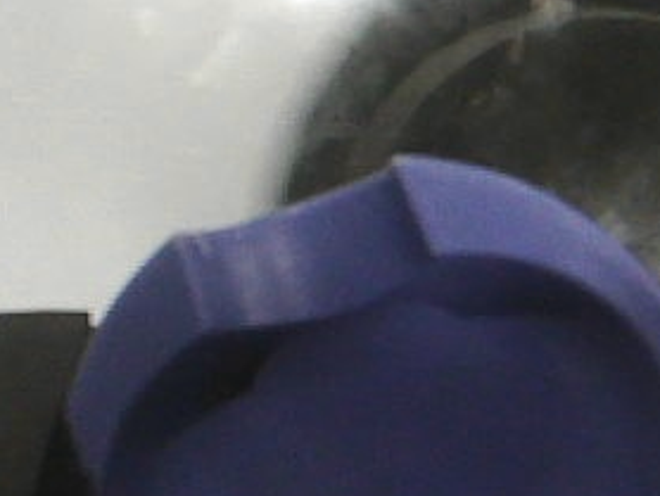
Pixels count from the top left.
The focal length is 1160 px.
farther from lens, the surface at (513, 269) or the surface at (77, 112): the surface at (77, 112)
sensor-to-surface at (644, 162) distance: 28 cm
the surface at (587, 352) distance from viewpoint: 9 cm
the surface at (525, 245) distance from lens: 9 cm
range the surface at (644, 162) to the surface at (259, 229): 21 cm
measured distance the surface at (513, 269) to the surface at (77, 112): 26 cm
depth reading for the surface at (259, 229): 9 cm
